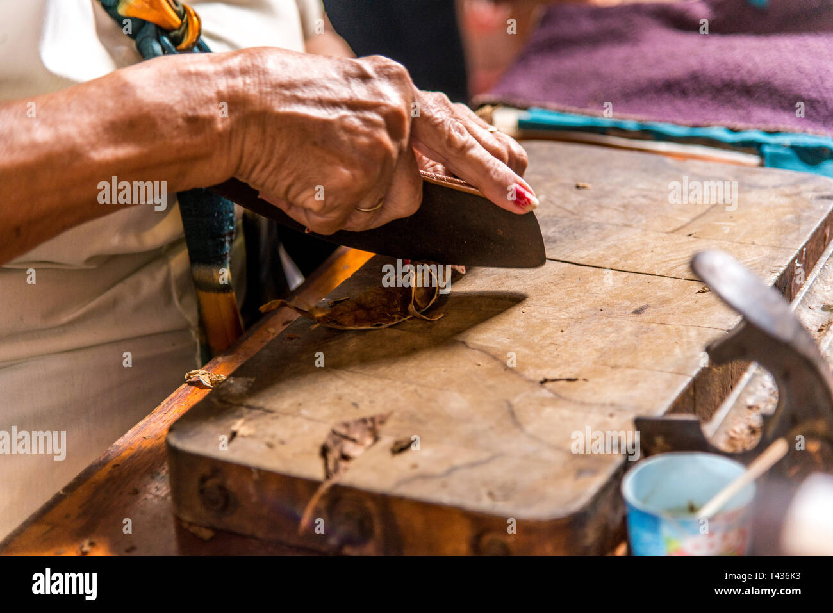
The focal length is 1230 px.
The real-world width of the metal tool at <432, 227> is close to 4.9 centimeters.
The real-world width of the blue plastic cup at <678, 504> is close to 5.8 centimeters.
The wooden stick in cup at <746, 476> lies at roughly 54.0 centimeters from the camera.
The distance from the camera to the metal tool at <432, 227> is 74.9 centimeters.
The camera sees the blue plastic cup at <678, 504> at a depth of 57.2 centimeters.
